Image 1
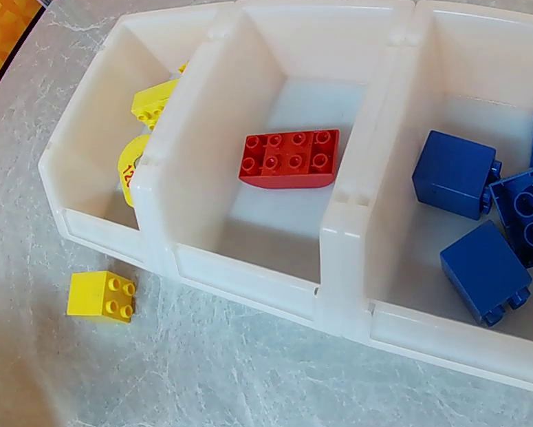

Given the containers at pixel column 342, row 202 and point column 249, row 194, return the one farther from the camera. Point column 249, row 194
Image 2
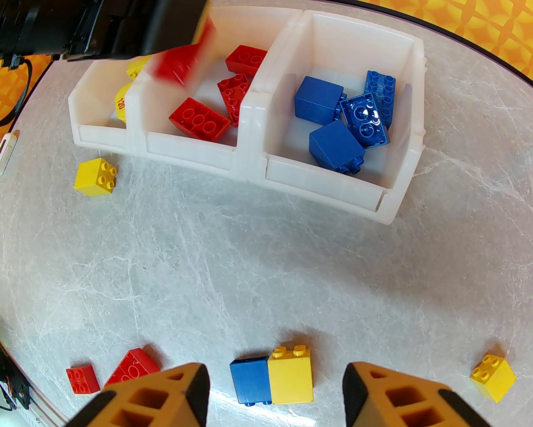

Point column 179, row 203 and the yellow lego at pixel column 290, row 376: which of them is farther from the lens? Point column 179, row 203
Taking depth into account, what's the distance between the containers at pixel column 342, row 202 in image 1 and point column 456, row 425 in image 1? 13.4 centimetres
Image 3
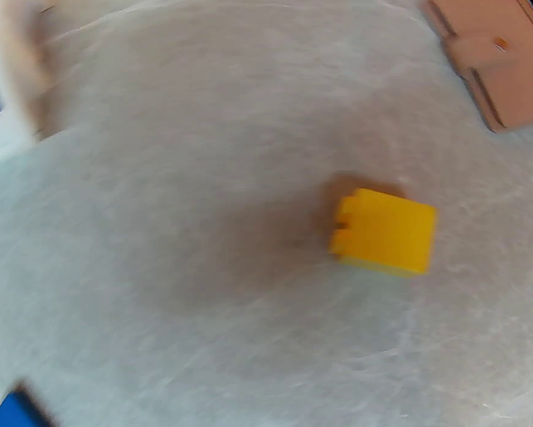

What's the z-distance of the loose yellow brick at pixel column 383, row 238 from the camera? 17.5 centimetres
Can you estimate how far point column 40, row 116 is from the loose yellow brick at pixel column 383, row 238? 22.4 centimetres
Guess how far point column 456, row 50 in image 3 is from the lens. 21.6 centimetres
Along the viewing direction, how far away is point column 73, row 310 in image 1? 30.9 centimetres
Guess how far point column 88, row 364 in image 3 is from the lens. 19.9 centimetres
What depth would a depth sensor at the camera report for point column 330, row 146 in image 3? 21.9 centimetres
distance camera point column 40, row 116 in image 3 23.4 centimetres
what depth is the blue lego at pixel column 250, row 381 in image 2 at 20.4 centimetres
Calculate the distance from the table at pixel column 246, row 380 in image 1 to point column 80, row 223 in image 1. 16.5 centimetres
